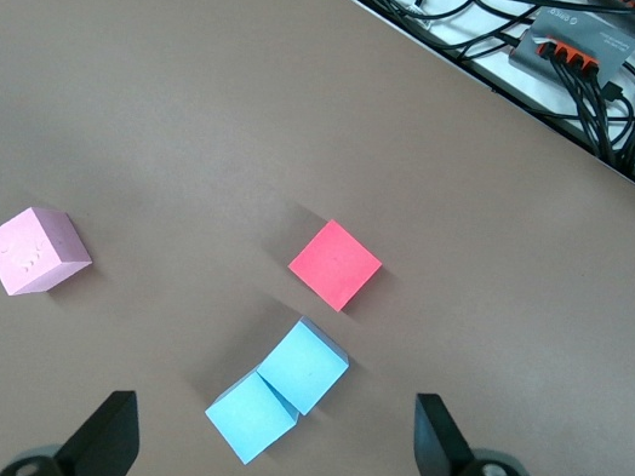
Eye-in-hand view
Query: Estimate how far the light blue block seen at (303, 367) sits to the left or right of the gripper tips.
Result: Right by 0.8 centimeters
Query: tool tip to the pink block seen at (36, 250), distance please
Result: 37.0 centimeters
Query: i need the depth for the light blue block seen at (303, 367)
Result: 42.2 centimeters
